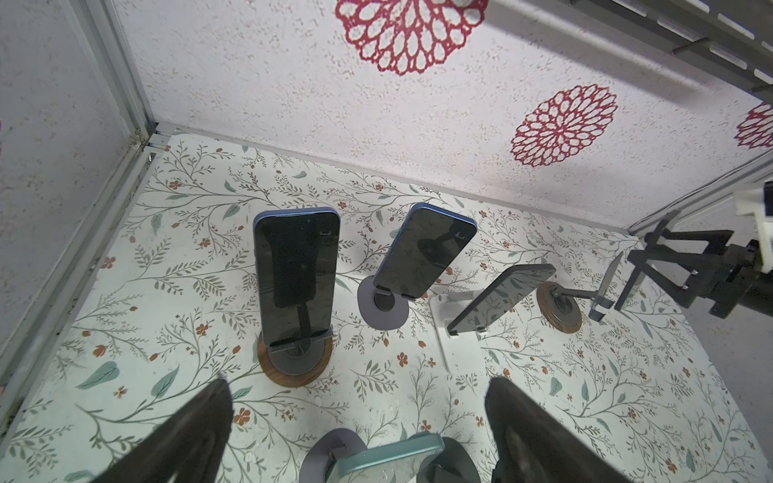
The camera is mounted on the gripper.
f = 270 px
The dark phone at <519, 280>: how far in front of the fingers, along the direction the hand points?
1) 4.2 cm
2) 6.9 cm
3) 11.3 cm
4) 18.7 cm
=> 4
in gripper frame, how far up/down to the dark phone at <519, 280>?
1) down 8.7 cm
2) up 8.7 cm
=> 1
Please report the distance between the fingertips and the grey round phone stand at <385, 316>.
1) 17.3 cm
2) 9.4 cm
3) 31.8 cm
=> 3
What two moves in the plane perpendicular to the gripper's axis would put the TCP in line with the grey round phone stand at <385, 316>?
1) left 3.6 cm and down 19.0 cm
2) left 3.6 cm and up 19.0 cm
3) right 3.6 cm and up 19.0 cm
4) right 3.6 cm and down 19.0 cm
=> 4
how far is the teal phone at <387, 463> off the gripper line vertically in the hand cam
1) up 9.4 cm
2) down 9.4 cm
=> 2
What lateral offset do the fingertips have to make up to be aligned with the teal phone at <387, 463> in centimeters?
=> right 1.6 cm
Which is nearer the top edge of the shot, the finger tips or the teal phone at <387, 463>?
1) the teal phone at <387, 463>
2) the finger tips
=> 2
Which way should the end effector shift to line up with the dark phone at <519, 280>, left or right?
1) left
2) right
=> 2
